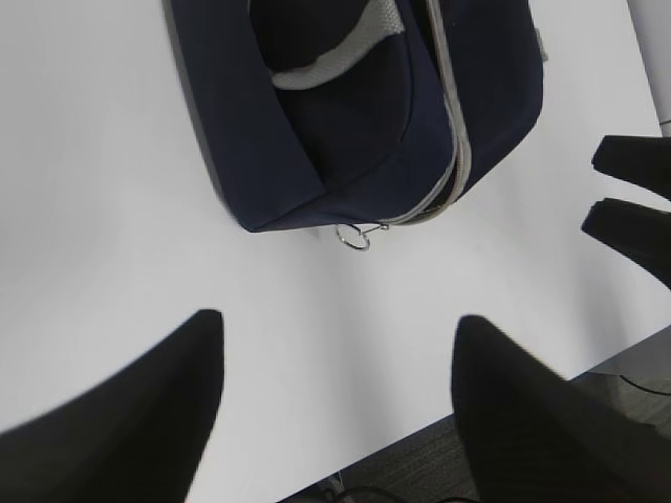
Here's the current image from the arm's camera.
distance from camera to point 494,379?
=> Close to 9.6 centimeters.
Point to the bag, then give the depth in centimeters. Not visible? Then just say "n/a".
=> 346,116, 26.1 centimeters
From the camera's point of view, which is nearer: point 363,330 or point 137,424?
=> The nearer one is point 137,424.
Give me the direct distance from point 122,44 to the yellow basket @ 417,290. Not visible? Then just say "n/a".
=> n/a
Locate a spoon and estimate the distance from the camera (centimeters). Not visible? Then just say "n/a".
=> n/a
